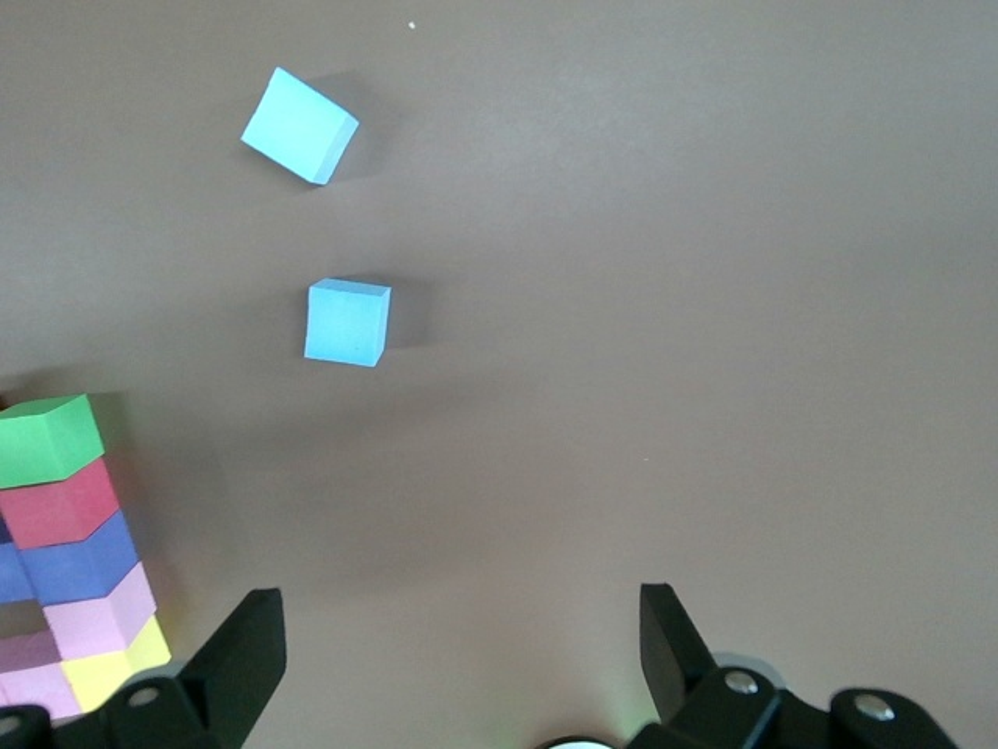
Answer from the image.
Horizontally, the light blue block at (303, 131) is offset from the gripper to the left.
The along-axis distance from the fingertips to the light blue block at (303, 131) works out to 32.1 centimetres.
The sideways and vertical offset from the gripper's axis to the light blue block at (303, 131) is 13.8 centimetres left and 21.1 centimetres up.
